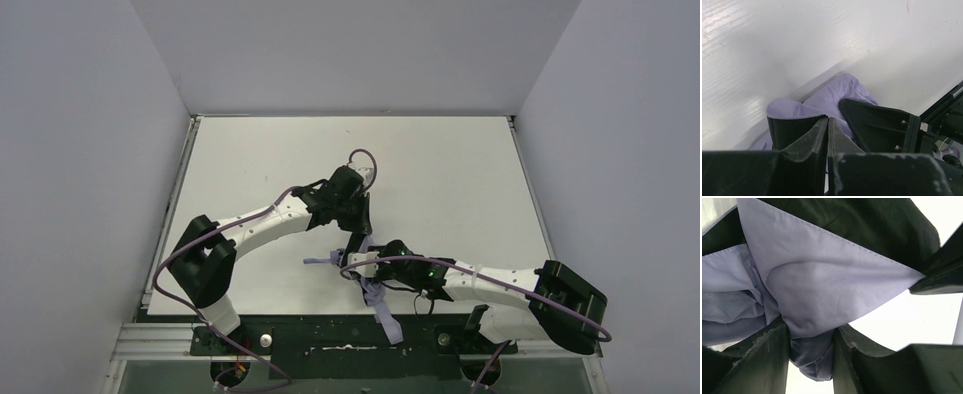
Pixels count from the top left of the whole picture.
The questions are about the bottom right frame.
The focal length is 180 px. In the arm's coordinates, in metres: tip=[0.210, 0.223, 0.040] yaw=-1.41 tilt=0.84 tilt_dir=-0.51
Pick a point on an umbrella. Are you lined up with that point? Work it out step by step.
Umbrella: at (825, 279)
Spot straight below the gripper: (791, 306)
Gap right in the picture ≈ -0.018 m, after correcting for the viewing angle (in raw pixels, the point is right of the landing spot)
Gap up in the picture ≈ 0.039 m
Picture right, in the arm's axes = (cos(yaw), sin(yaw)) = (cos(-1.41), sin(-1.41)) = (0.160, -0.987)
Picture up, in the arm's axes = (-sin(yaw), cos(yaw)) = (0.987, 0.160)
Move = gap right × picture right + gap up × picture up = -0.018 × (0.160, -0.987) + 0.039 × (0.987, 0.160) = (0.036, 0.024) m
Goal = tip + move = (0.210, 0.223) + (0.036, 0.024) = (0.246, 0.247) m
Distance to move = √(0.036² + 0.024²) = 0.043 m
Lined up (within 0.02 m)? 0.043 ≥ 0.02, so no
